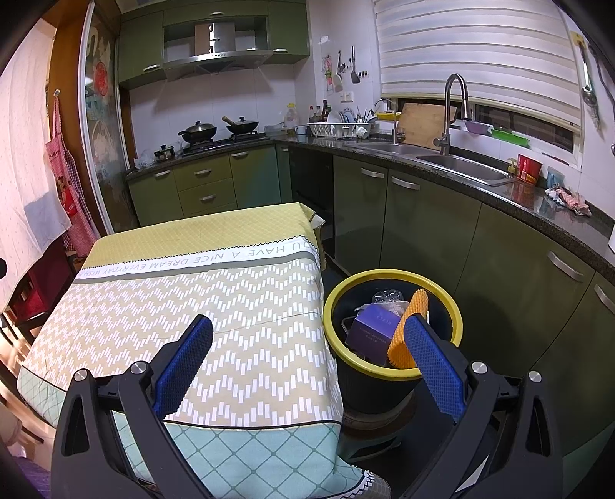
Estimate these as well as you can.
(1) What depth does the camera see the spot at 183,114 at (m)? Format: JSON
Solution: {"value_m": 1.776}
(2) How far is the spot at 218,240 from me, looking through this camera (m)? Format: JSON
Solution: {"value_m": 0.491}
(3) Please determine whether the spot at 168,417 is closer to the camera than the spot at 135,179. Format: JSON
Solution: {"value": true}
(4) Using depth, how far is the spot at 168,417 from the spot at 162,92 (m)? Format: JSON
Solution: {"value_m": 2.524}
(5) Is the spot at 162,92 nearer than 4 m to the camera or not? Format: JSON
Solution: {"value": true}
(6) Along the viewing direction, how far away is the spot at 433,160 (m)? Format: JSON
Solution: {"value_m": 0.811}
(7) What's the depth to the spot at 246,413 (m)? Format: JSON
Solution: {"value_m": 0.193}
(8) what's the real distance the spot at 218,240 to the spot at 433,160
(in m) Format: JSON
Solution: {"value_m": 0.854}
